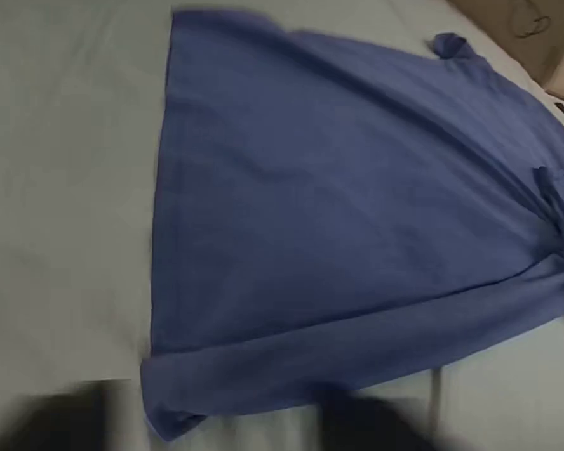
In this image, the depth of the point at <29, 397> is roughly 157 mm.
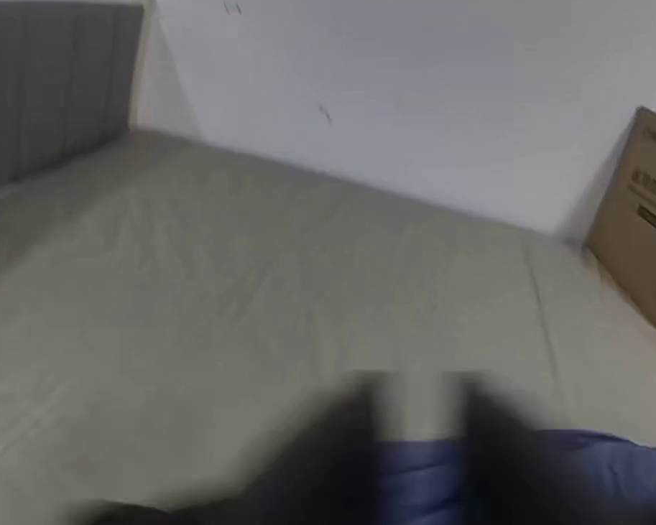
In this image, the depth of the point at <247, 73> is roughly 1078 mm.
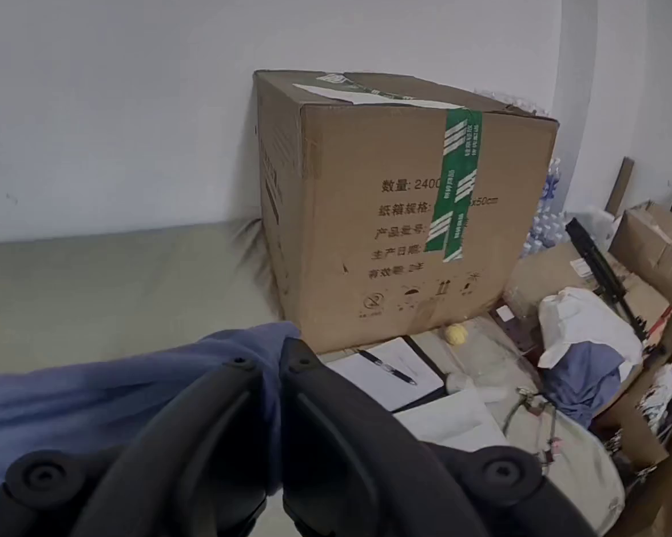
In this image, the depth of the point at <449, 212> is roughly 549 mm.
